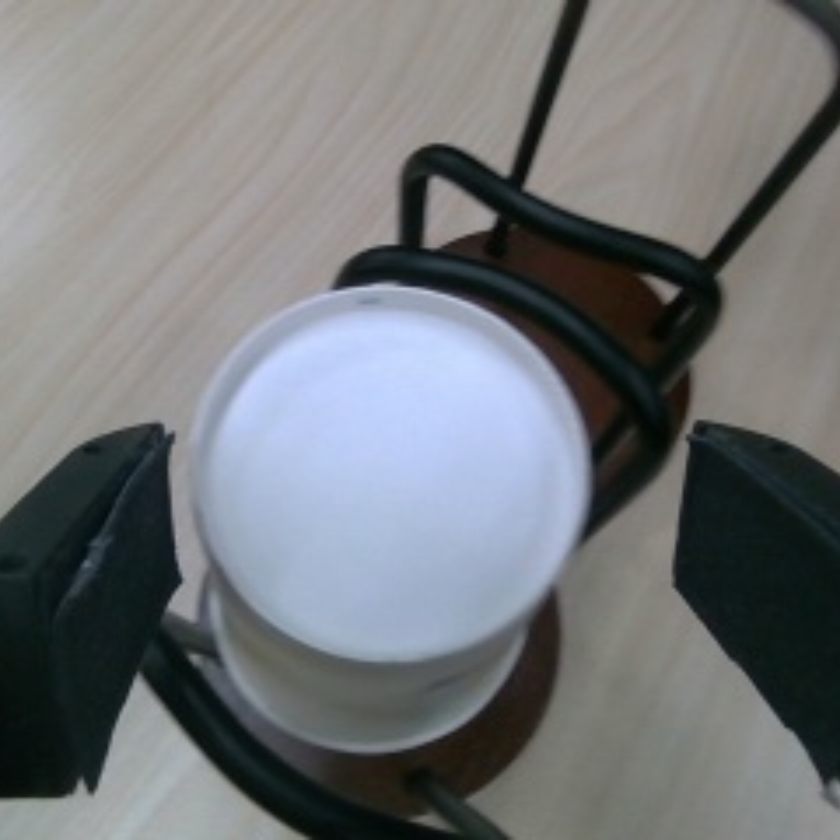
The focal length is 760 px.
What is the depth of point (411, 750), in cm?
20.7
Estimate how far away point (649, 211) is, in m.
0.295
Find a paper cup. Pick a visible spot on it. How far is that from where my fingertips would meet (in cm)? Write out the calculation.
Where the fingertips would meet: at (419, 471), depth: about 11.4 cm
Paper cup: at (393, 481), depth: about 10.9 cm
Ahead = object depth - fingertip depth = 10.9 - 11.4 = -0.5 cm
Right of the fingertips: about -0.4 cm
Down from the fingertips: about 0.1 cm
Distance = sqrt(ahead^2 + right^2 + down^2) = sqrt((-0.5)^2 + (-0.4)^2 + 0.1^2) = 0.6 cm
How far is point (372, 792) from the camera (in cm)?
20.3
